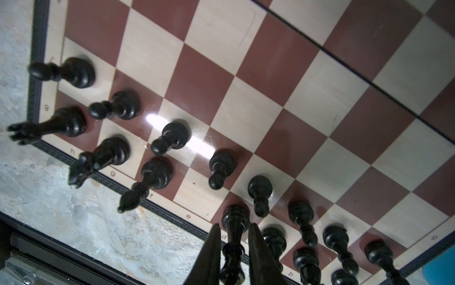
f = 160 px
To keep clear of the tall black chessman at pixel x=76, y=70, which way should the gripper head, left or right, from the camera's view?
a: left
b: right
b
Sorting the image centre and the tall black chessman at pixel x=76, y=70 by x ascending, which comes first, the object or the centre?
a: the object
b: the centre
a
